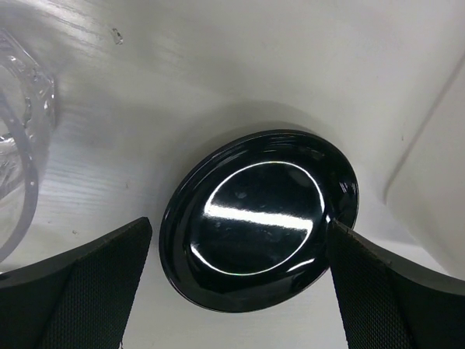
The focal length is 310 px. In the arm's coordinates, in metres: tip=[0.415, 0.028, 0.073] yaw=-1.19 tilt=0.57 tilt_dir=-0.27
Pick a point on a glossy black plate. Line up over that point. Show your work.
Glossy black plate: pixel (260, 210)
Where the gripper would land: (212, 186)
Offset right in the picture ≈ 0.036 m
Offset up in the picture ≈ -0.027 m
Picture right, in the arm's axes = (cos(yaw), sin(yaw)) = (cos(-1.19), sin(-1.19)) = (0.372, -0.928)
Picture up, in the arm's axes = (-sin(yaw), cos(yaw)) = (0.928, 0.372)
Move = offset right * picture right + offset up * picture up = 0.036 * (0.372, -0.928) + (-0.027) * (0.928, 0.372) = (-0.012, -0.043) m
New position = tip + move = (0.415, 0.028) + (-0.012, -0.043) = (0.403, -0.015) m
Length of the move = sqrt((-0.012)^2 + (-0.043)^2) = 0.045 m
Lined up already (within 0.02 m)? 0.045 >= 0.02, so no
